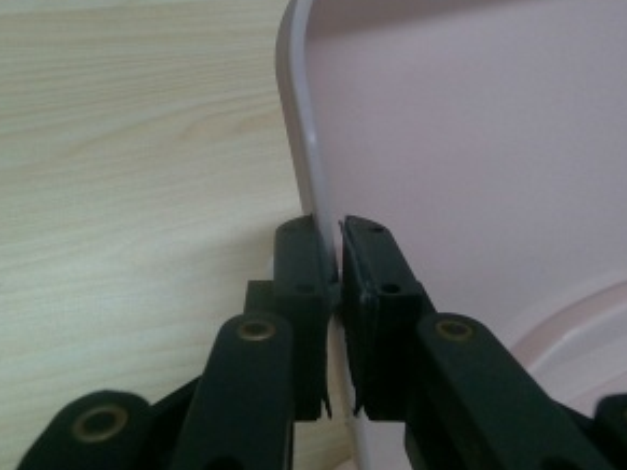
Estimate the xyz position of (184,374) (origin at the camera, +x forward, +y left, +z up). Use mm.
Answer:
(251, 70, -75)

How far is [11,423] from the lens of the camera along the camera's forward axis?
0.226 meters

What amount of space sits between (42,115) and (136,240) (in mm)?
92

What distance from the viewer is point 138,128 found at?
270mm

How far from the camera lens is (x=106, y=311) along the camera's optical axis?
247 mm

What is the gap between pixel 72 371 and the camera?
9.34 inches

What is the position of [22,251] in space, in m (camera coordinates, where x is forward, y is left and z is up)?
(0.242, 0.157, -0.009)

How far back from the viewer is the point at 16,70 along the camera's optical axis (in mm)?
259

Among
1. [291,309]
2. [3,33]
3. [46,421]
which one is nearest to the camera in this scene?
[291,309]

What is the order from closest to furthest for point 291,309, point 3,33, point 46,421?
point 291,309
point 46,421
point 3,33

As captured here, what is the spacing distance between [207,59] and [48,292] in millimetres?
167

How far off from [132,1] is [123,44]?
31mm

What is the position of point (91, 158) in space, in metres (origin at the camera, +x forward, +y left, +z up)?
(0.260, 0.128, 0.044)

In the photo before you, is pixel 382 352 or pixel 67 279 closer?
pixel 382 352

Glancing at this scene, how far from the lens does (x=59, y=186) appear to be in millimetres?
253

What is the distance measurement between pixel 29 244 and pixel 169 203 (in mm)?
78

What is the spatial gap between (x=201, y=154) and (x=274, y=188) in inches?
1.91

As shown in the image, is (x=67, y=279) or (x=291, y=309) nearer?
(x=291, y=309)

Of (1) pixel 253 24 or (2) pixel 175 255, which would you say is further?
(1) pixel 253 24

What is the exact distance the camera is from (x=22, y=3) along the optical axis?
26.7 cm

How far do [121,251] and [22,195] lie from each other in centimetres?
6.2

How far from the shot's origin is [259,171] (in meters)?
0.283

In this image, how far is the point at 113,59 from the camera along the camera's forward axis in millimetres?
274
